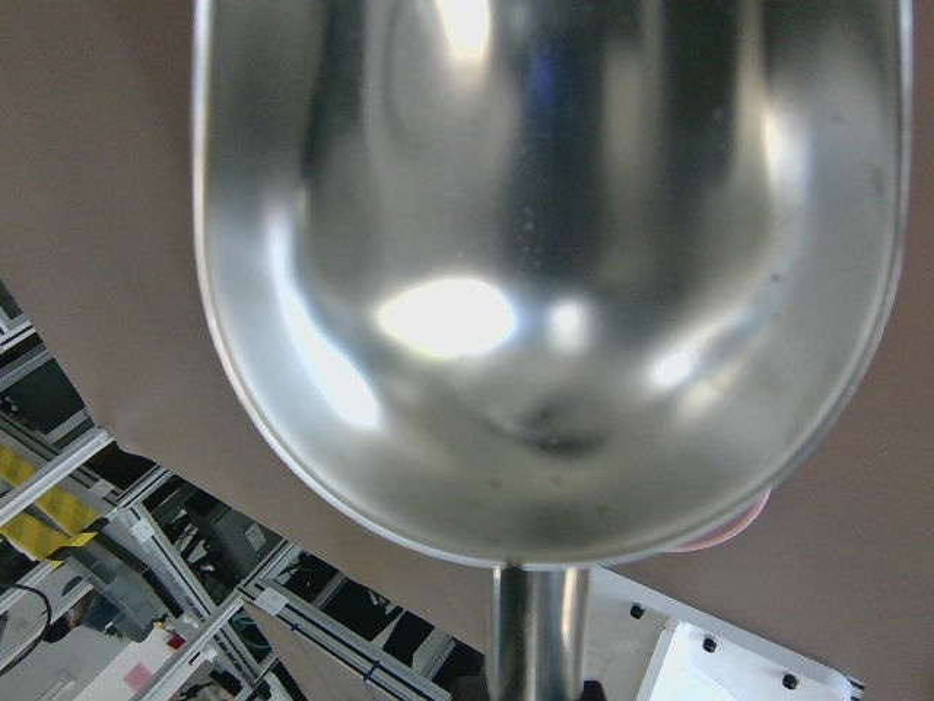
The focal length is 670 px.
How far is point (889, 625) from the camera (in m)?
0.43
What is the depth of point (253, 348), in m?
0.13
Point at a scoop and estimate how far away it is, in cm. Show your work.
Pixel: (549, 263)
Edges: (218, 349), (871, 349)
Size in pixels = 871 - 218 = 653 px
True size: about 12.5 cm
Depth = focal length * true size / size in pixels = 670 * 12.5 / 653 = 12.8 cm
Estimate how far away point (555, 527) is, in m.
0.12
